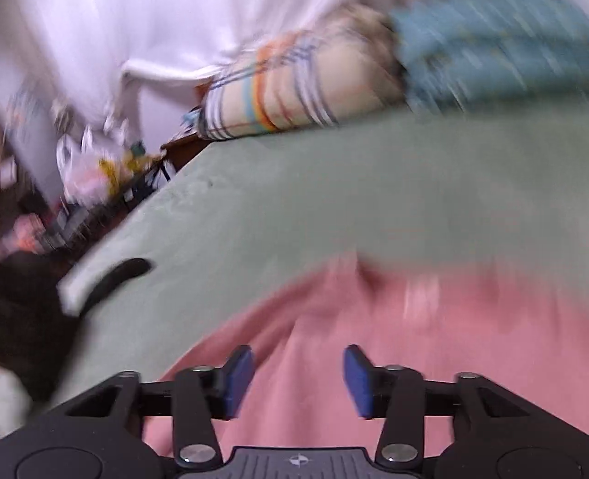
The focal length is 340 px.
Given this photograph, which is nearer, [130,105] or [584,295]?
[584,295]

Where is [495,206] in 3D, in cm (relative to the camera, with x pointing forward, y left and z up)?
(48.2, -32.3, 6.0)

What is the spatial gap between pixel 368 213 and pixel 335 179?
0.178 metres

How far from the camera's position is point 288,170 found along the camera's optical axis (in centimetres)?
82.7

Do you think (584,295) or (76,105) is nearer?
(584,295)

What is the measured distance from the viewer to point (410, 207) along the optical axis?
1.791 ft

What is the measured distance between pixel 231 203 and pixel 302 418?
567 mm

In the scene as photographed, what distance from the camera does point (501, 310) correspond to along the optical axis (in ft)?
1.048

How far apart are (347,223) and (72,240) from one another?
36.09 inches

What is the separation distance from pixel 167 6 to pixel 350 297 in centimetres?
183.8

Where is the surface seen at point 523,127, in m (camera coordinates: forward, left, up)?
(0.722, -0.598, 0.314)

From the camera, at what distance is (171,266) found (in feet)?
1.996

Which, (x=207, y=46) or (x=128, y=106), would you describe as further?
(x=128, y=106)

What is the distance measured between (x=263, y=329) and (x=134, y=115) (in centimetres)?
218.0

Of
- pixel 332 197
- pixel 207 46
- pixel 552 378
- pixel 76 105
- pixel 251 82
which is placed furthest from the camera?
pixel 76 105

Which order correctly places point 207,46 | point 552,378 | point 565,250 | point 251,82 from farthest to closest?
point 207,46 → point 251,82 → point 565,250 → point 552,378

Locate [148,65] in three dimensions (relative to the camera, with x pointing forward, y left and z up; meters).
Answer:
(1.679, 0.848, 1.031)

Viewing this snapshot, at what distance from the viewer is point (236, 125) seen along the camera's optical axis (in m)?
1.102

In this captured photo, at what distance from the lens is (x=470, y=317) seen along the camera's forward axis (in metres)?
0.327

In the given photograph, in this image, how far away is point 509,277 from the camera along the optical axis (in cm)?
35.5

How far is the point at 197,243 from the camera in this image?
0.650 m

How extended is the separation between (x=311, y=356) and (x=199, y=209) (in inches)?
21.70

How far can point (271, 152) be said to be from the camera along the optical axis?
3.255 feet
